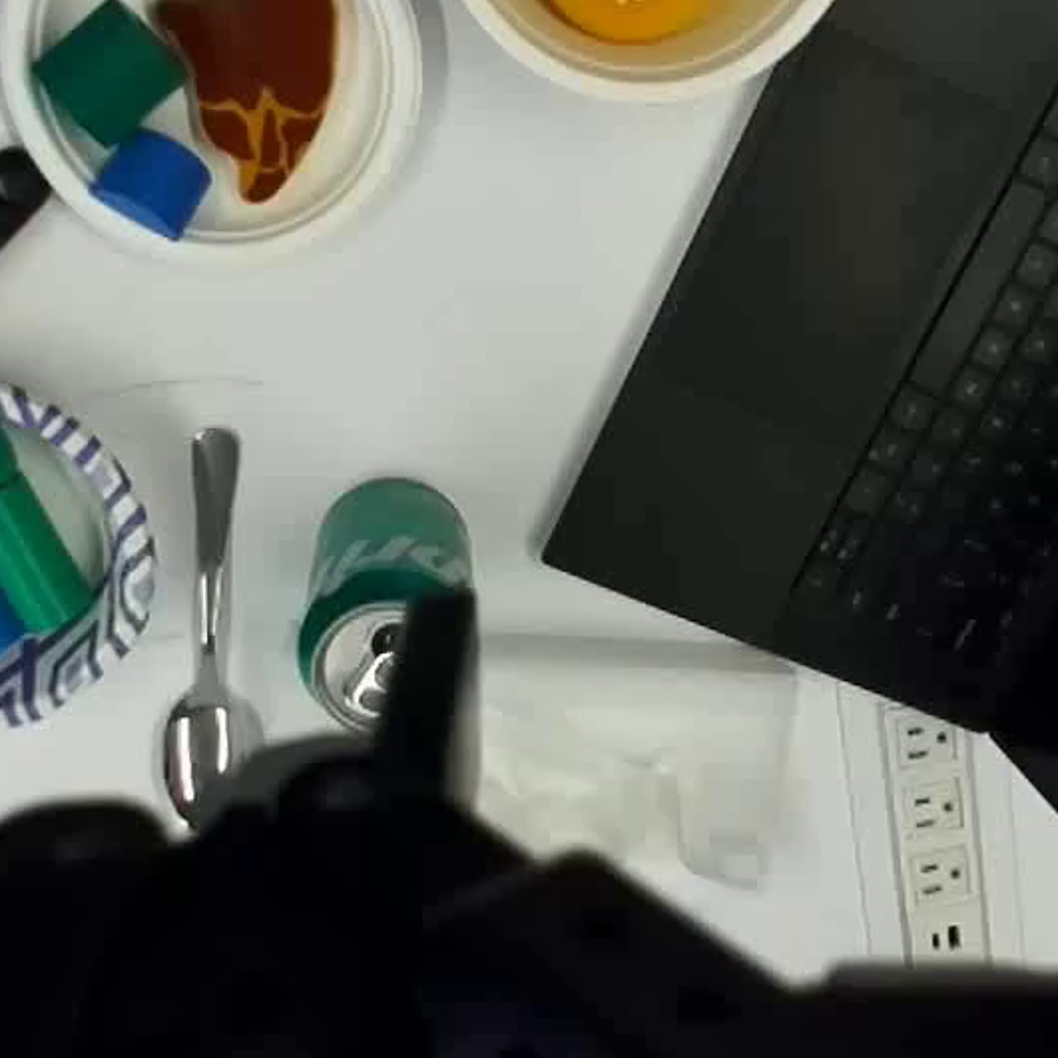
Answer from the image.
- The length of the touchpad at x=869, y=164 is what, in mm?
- 149 millimeters.
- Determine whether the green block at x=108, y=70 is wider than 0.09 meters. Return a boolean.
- False
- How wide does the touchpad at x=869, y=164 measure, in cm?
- 10.3 centimeters.
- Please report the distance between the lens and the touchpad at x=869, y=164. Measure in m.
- 0.584 meters.
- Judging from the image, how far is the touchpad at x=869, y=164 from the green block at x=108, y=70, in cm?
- 29.1 centimeters.
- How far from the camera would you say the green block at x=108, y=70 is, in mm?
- 522 millimeters.
